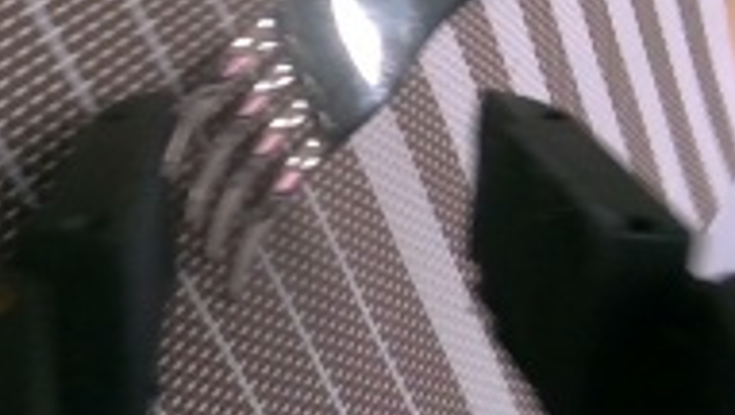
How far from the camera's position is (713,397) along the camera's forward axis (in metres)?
0.070

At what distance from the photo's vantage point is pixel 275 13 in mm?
119

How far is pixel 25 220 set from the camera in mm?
93

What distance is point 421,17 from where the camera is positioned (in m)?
0.138

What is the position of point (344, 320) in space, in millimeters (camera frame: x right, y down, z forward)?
(-4, 17, 134)

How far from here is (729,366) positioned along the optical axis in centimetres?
6.7

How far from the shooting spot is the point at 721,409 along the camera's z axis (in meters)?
0.069

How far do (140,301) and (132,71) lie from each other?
4.1 centimetres

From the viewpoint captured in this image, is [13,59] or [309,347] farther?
[309,347]

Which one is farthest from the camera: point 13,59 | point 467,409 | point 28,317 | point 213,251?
point 467,409

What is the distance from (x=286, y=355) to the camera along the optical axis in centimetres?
12.6

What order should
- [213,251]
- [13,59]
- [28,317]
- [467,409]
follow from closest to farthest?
1. [28,317]
2. [13,59]
3. [213,251]
4. [467,409]

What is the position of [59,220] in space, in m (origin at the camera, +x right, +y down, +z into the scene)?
(-0.025, 0.001, 0.067)

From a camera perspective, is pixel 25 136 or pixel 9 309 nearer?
pixel 9 309

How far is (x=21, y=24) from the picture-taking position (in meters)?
0.090

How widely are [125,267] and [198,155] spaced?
43 millimetres

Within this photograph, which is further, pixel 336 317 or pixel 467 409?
pixel 467 409

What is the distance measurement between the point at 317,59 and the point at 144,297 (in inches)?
2.37

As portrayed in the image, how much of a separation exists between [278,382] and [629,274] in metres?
0.063

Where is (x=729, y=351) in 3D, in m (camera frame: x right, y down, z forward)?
(0.026, 0.010, 0.067)

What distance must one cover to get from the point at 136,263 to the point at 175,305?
4.0 centimetres

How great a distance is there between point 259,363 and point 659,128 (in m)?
0.136

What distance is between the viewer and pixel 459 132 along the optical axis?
0.154m
